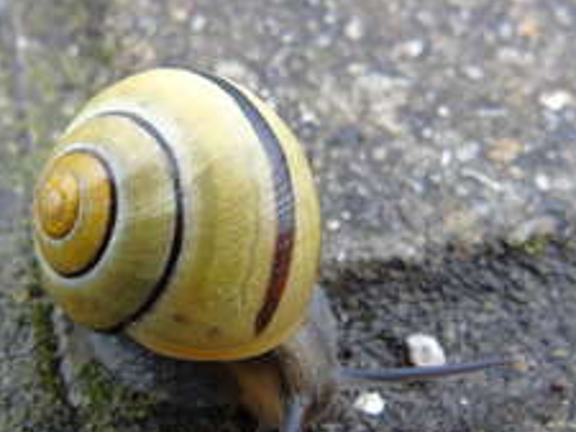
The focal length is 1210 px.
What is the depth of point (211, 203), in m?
0.08
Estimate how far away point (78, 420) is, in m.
0.08
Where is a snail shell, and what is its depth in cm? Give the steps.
Position in the image: (180, 218)
Edges: (80, 111), (290, 333)
Span in the image = √((290 - 80)² + (333 - 111)²) = 306 px
True span ≈ 2.1 cm
Distance = focal length · true span / span in the image = 1210 · 2.1 / 306 = 8.3 cm
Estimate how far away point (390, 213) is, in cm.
8.9
